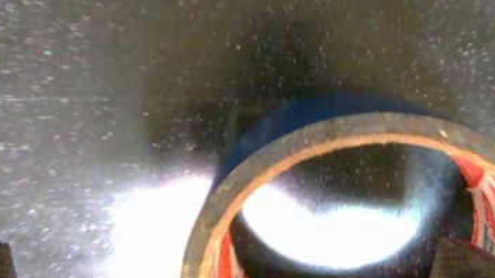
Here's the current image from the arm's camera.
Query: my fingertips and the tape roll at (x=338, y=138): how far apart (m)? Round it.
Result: 0.03 meters.
